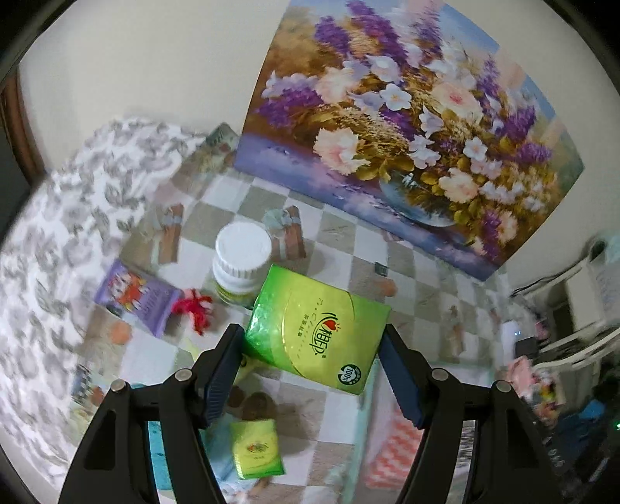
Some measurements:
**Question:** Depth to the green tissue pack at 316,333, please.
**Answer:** Somewhere near 105 mm.

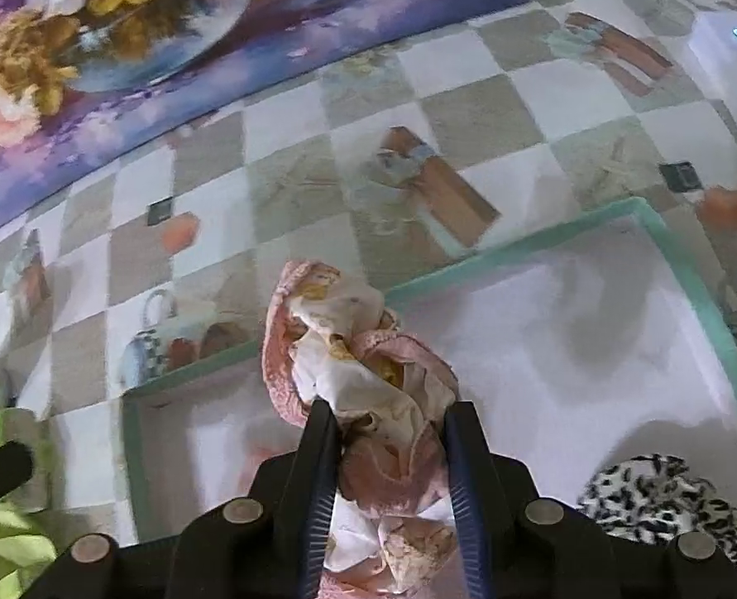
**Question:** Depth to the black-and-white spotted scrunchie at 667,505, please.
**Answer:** Somewhere near 154 mm.

